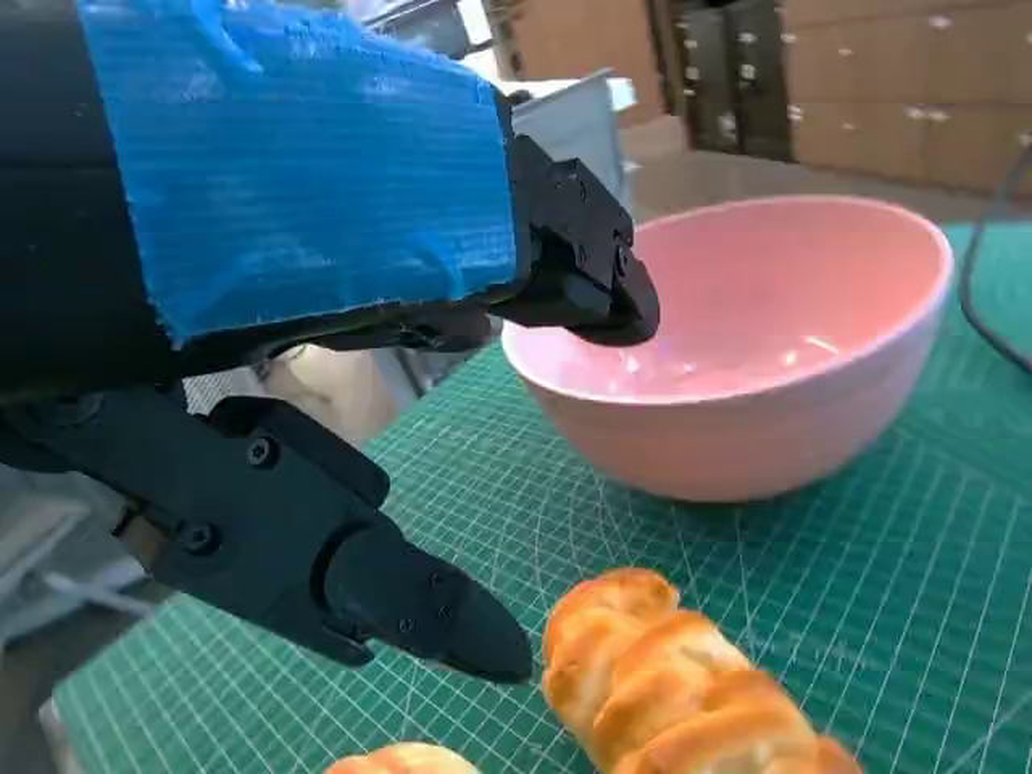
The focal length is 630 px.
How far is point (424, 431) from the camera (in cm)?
45.1
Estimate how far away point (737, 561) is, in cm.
27.1
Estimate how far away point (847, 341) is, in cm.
31.9
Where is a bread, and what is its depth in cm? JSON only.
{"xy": [657, 697], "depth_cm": 18.1}
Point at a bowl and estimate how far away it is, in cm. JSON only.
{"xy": [800, 302], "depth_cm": 34.1}
